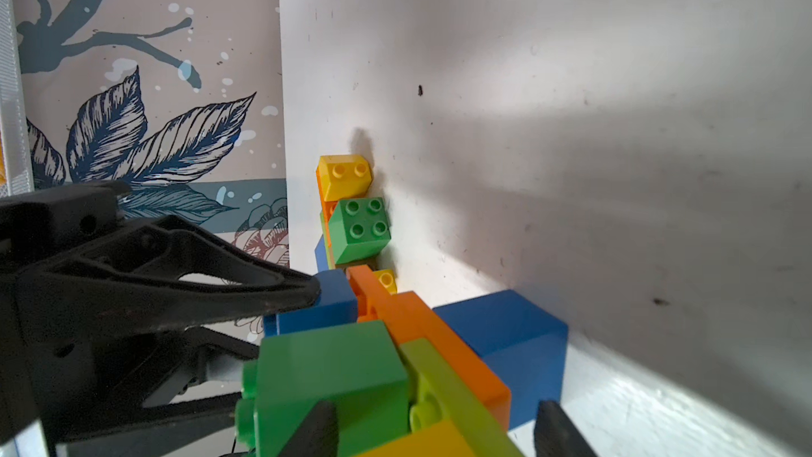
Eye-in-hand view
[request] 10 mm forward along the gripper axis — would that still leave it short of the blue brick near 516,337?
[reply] Yes.
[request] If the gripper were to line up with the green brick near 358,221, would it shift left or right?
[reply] Left.
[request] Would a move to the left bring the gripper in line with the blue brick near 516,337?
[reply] No.
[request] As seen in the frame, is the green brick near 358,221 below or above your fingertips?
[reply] Above.
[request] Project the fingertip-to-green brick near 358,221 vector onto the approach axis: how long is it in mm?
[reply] About 160 mm.
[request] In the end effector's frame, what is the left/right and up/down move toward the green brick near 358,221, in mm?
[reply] Left by 51 mm, down by 37 mm.
